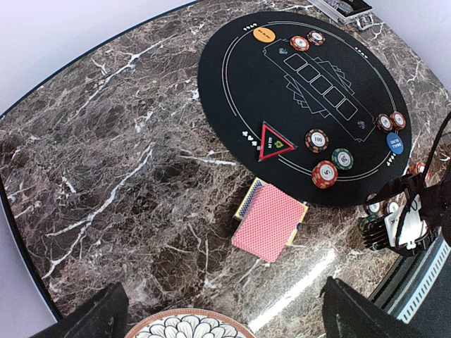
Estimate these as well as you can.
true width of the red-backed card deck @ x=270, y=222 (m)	0.067
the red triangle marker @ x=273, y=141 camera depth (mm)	381
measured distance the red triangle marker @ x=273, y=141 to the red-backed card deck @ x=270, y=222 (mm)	136
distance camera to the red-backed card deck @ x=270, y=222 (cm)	30.9
